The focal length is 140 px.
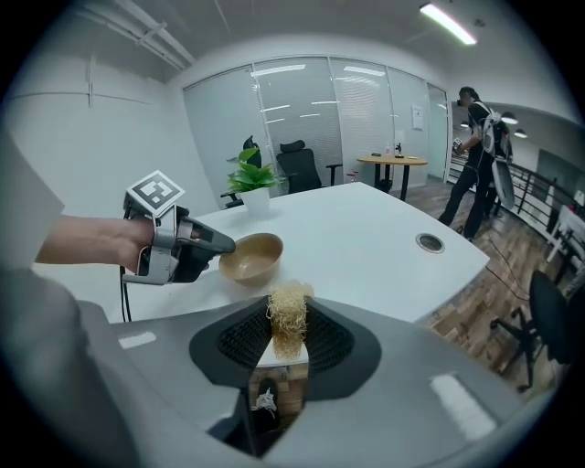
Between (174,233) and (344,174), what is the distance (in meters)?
2.286

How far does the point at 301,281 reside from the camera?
0.223m

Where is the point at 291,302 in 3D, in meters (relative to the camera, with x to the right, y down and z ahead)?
(-0.001, 0.050, 0.089)

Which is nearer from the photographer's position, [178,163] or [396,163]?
[396,163]

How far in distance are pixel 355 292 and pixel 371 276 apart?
1.68 inches

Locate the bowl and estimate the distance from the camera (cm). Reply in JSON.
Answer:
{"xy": [251, 257], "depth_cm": 27.1}

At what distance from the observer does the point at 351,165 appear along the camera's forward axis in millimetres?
1955

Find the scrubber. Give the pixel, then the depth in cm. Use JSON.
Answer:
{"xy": [288, 321], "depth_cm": 8.5}

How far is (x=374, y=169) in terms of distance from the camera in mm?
1996

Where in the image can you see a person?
[480, 156]

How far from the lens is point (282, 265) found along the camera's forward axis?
261 mm

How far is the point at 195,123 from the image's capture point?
1.440 metres

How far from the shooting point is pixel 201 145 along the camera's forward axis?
63.86 inches

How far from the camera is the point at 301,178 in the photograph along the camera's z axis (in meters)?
1.646

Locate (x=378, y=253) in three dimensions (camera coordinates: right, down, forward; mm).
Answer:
(165, 45, 235)

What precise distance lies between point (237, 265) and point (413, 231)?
1.280 feet

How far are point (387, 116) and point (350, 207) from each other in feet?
8.114

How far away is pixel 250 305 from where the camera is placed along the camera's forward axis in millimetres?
85

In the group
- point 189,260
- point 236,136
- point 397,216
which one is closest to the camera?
point 189,260

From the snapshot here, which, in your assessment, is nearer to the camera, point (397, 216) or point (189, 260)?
point (189, 260)
